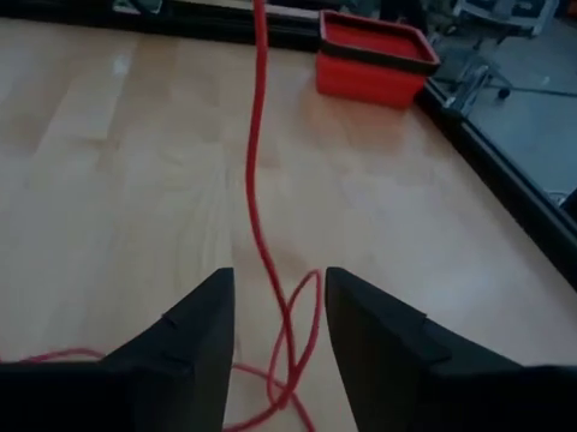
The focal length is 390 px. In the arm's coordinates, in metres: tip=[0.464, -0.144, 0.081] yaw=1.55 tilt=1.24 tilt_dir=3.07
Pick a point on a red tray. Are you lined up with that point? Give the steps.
Red tray: at (378, 60)
Where the gripper would land if lowered straight down: (238, 408)
Offset right in the picture ≈ 0.115 m
Offset up in the picture ≈ 0.296 m
Picture right, in the arm's axes = (cos(yaw), sin(yaw)) = (cos(1.55), sin(1.55)) = (0.021, 1.000)
Picture up, in the arm's axes = (-sin(yaw), cos(yaw)) = (-1.000, 0.021)
Move = offset right × picture right + offset up × picture up = 0.115 × (0.021, 1.000) + 0.296 × (-1.000, 0.021) = (-0.294, 0.121) m
Target = tip + move = (0.464, -0.144) + (-0.294, 0.121) = (0.170, -0.023) m
Length of the move = √((-0.294)² + 0.121²) = 0.318 m
Lined up (within 0.02 m)? 0.318 ≥ 0.02, so no
